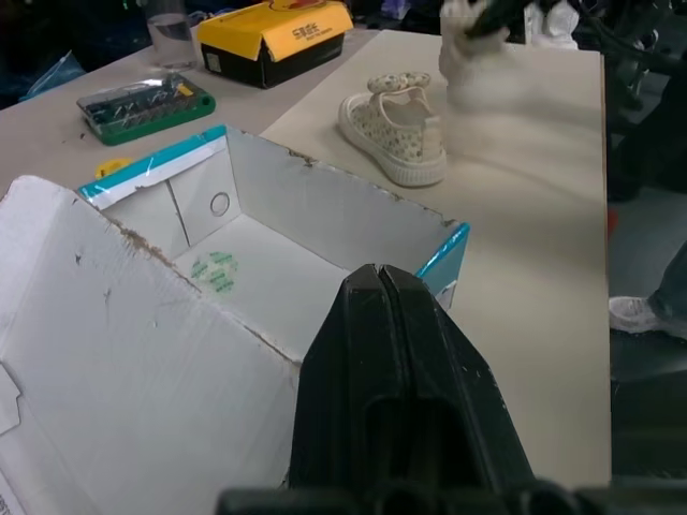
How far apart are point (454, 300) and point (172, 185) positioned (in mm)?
228

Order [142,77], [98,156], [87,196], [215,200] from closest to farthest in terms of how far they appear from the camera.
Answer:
[87,196]
[215,200]
[98,156]
[142,77]

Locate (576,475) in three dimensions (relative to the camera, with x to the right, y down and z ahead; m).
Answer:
(0.128, 0.117, 0.226)

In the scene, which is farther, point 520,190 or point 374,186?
point 520,190

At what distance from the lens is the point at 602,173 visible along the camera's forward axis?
430mm

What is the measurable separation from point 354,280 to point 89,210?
21.8 cm

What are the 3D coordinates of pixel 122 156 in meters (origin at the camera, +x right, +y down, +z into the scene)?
(-0.250, -0.121, 0.477)

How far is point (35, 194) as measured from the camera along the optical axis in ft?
0.826

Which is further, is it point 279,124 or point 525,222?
point 279,124

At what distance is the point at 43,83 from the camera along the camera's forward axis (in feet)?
2.760

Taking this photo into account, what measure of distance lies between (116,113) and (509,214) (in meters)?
0.465

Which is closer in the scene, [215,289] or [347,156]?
[215,289]

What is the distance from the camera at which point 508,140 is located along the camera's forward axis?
480 millimetres

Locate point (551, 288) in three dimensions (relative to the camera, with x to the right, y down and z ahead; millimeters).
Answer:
(159, 20, 320)

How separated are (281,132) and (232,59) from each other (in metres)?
0.184

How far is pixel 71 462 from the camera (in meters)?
0.229

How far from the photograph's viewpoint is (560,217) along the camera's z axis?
0.382 m

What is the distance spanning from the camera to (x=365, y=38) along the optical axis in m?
0.758

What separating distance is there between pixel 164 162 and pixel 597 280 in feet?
1.114

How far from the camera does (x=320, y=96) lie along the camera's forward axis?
57.5cm

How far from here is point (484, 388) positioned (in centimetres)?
6.2

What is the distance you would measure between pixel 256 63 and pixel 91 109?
0.714ft

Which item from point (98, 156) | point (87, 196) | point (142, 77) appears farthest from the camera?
point (142, 77)
